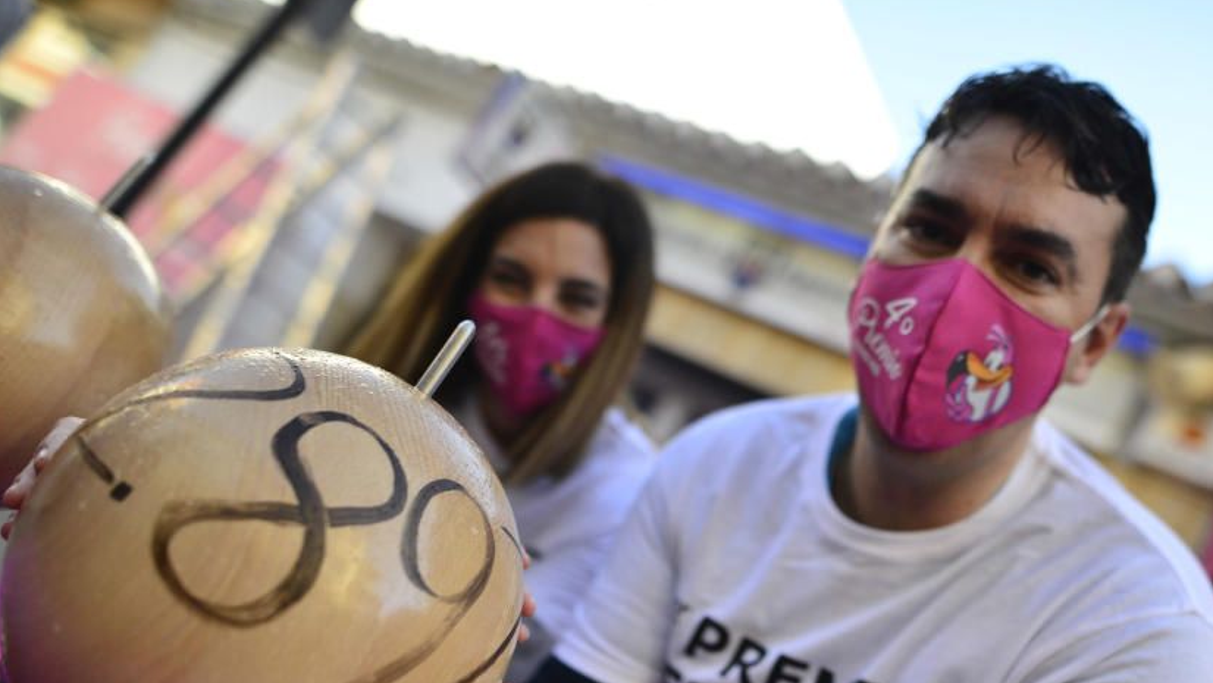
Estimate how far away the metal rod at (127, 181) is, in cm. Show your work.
Edge pixels: (154, 154), (103, 210)
Real span ≈ 4.1 cm
Apparent span = √((154 - 103)² + (210 - 154)²) = 76 px
Focal length ≈ 990 px
Depth = focal length · real span / apparent span = 990 · 4.1 / 76 = 53.4 cm
